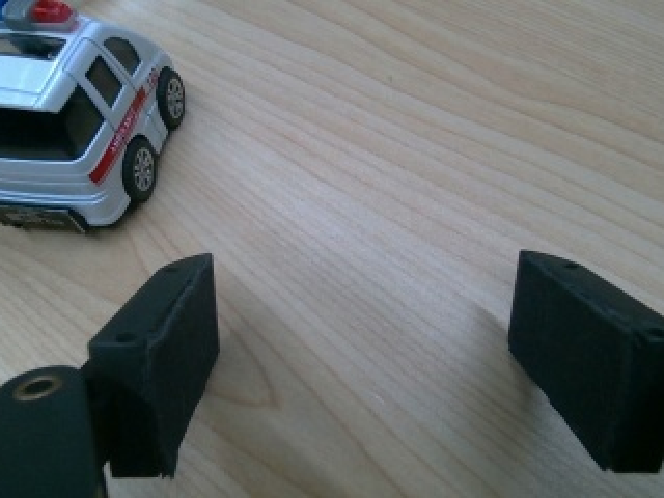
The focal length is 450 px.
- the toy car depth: 98 millimeters
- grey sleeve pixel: No grey sleeve visible
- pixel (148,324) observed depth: 65 millimeters
